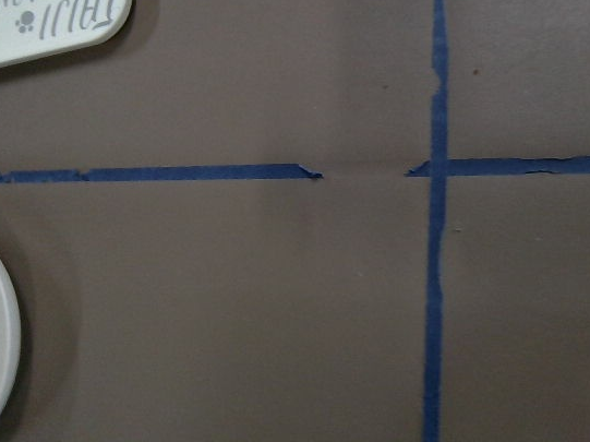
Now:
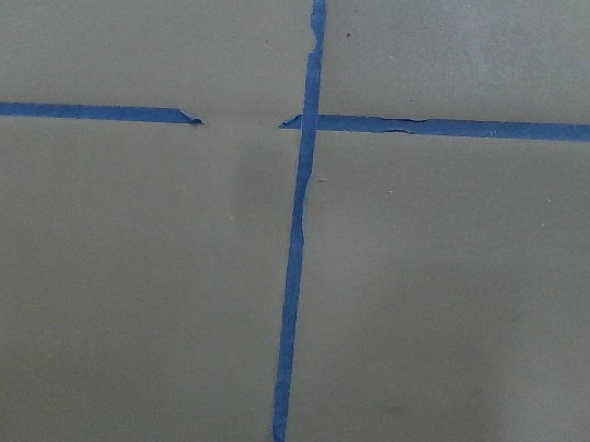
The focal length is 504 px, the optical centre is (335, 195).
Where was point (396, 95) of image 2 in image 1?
[535, 133]
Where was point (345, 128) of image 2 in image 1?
[479, 172]
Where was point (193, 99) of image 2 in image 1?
[311, 153]
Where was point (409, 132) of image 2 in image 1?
[554, 173]
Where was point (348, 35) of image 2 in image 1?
[474, 72]
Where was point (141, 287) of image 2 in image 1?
[270, 350]
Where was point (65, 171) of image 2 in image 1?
[186, 234]
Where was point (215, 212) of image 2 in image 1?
[343, 269]
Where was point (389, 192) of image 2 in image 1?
[537, 240]
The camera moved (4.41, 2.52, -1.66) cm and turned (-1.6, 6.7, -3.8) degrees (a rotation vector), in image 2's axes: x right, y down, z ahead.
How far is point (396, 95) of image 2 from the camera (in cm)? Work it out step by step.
Same point in image 1: (535, 133)
Lens distortion: small
With the camera's turn undone = (535, 133) rotated by (1.6, -6.7, 3.8) degrees = (474, 132)
Parallax in x = 474 − 396 = 78 px
Pixels from centre = 474 − 335 = 139 px
Depth = (focal length × move right − pixels from centre × move ahead) / parallax = (504 × 4.41 − 139 × (-1.66)) / 78 = (2222.64 − (-230.74)) / 78 = 2453.38 / 78 = 31.5 cm
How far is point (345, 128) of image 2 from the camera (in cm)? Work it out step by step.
Same point in image 1: (479, 172)
Lens distortion: small
With the camera's turn undone = (479, 172) rotated by (1.6, -6.7, 3.8) degrees = (419, 166)
Parallax in x = 419 − 345 = 74 px
Pixels from centre = 419 − 335 = 84 px
Depth = (focal length × move right − pixels from centre × move ahead) / parallax = (504 × 4.41 − 84 × (-1.66)) / 74 = (2222.64 − (-139.44)) / 74 = 2362.08 / 74 = 31.9 cm
